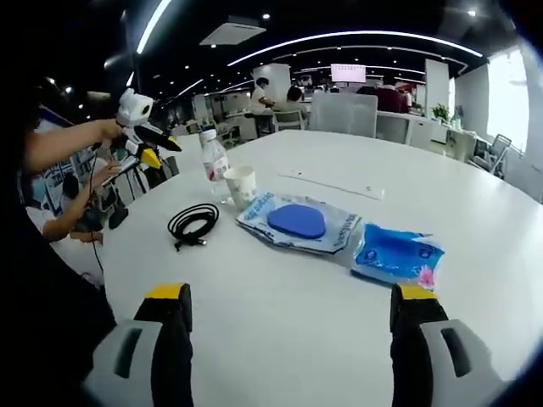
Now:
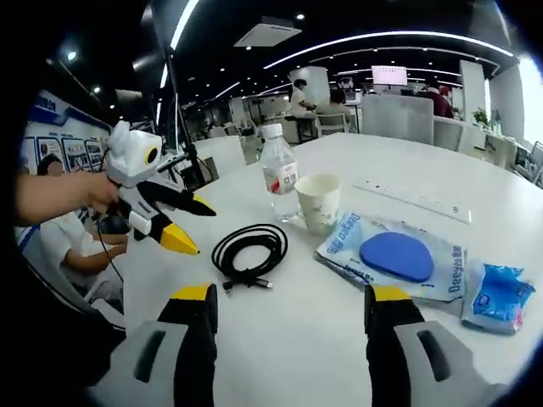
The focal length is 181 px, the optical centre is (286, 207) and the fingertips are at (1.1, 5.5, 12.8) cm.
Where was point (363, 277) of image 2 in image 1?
[265, 234]
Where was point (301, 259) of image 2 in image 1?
[227, 225]
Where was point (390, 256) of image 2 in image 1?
[290, 220]
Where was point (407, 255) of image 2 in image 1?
[304, 220]
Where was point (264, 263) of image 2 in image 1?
[201, 228]
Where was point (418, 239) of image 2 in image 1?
[317, 209]
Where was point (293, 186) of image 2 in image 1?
[223, 174]
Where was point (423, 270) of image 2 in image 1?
[315, 230]
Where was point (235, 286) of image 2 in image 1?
[183, 245]
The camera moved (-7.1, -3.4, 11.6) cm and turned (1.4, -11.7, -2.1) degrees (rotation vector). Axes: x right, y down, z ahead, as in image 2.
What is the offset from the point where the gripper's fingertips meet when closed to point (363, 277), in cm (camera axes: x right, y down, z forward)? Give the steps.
In image 1: (265, 234)
Lens distortion: too large to triangulate
Depth ≈ 20.3 cm
Right of the camera ≈ 9.8 cm
Down from the camera ≈ 9.0 cm
From the fingertips = (right, down, depth) - fingertips = (9.8, 9.0, 20.3) - (1.1, 5.5, 12.8) = (8.7, 3.5, 7.5) cm
If I closed now, would that point be between the fingertips? no
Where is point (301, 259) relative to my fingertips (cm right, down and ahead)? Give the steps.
In image 1: (227, 225)
Lens distortion: too large to triangulate
Depth ≈ 26.8 cm
Right of the camera ≈ 2.3 cm
Down from the camera ≈ 7.9 cm
From the fingertips = (right, down, depth) - fingertips = (2.3, 7.9, 26.8) - (1.1, 5.5, 12.8) = (1.2, 2.4, 14.0) cm
If I closed now, would that point be between the fingertips? no
